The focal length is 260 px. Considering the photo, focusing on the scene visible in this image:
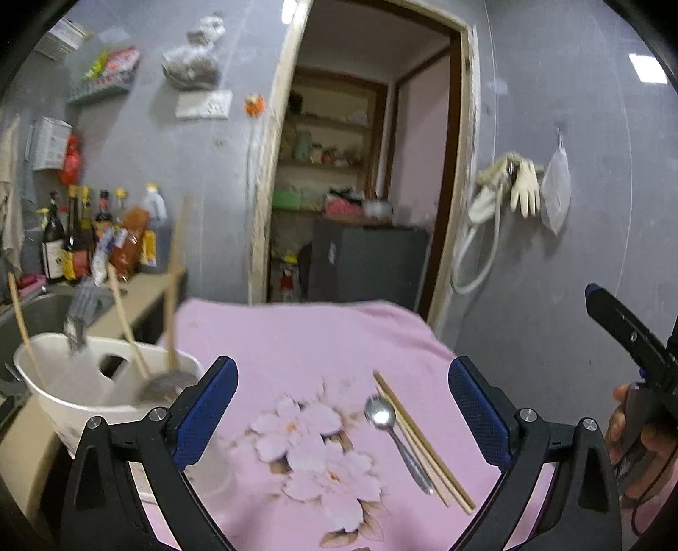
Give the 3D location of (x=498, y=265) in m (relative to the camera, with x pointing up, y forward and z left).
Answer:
(0.079, 0.853, -0.596)

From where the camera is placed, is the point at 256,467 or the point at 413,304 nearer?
the point at 256,467

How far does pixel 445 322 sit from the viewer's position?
1.038 metres

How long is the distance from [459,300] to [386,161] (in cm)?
137.2

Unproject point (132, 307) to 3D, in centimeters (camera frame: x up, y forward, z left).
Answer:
(-4.5, 41.1, 43.0)

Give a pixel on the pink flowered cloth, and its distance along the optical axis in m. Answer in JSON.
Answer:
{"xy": [297, 339], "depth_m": 0.415}

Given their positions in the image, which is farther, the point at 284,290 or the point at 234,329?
the point at 284,290

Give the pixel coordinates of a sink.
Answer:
(34, 310)

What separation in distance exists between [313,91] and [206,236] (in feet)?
5.925

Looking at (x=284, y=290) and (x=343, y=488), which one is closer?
(x=343, y=488)

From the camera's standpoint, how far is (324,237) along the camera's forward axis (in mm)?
1417

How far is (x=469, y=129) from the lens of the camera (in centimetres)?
79.7

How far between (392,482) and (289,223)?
203.3 centimetres

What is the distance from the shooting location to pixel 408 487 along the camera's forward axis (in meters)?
0.186

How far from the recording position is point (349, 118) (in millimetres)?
1829

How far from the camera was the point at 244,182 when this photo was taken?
683 mm

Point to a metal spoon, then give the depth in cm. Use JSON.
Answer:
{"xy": [392, 432], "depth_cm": 25.7}

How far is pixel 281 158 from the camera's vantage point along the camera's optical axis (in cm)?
182.9

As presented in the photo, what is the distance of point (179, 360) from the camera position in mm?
144

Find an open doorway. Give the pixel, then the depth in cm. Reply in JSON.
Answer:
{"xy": [360, 182], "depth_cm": 207.1}

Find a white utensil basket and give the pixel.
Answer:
(55, 394)

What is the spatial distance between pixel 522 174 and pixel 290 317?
0.820 m
